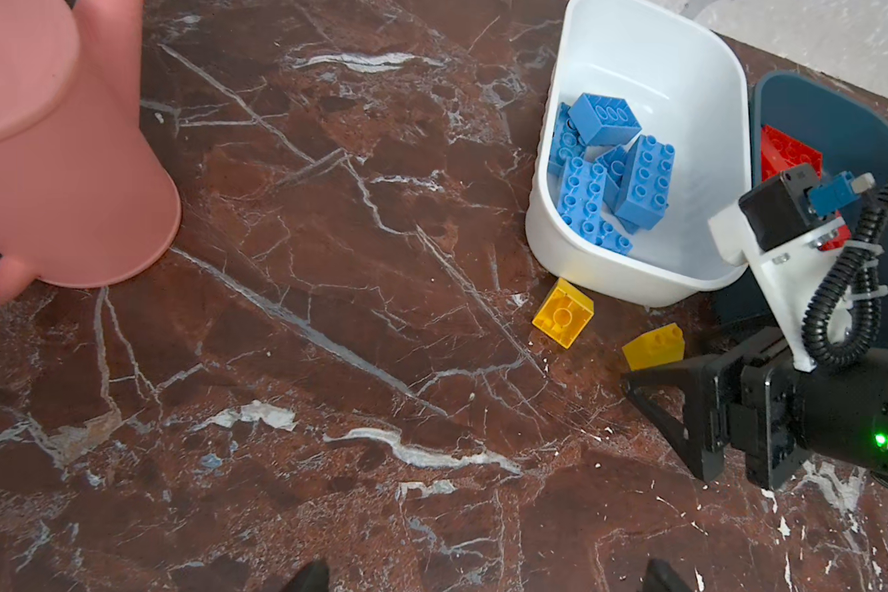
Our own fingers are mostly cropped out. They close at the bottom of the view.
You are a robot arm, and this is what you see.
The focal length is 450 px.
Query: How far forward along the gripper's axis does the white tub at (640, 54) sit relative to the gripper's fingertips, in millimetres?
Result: 405 millimetres
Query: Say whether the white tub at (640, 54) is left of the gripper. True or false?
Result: false
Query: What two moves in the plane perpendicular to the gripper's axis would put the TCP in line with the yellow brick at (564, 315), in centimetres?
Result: 5.9 centimetres to the right, then 4.6 centimetres down
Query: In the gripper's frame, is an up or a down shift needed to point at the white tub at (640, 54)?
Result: up
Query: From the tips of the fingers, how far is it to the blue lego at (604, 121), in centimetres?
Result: 35.0 centimetres
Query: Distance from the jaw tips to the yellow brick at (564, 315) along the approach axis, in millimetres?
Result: 231 millimetres
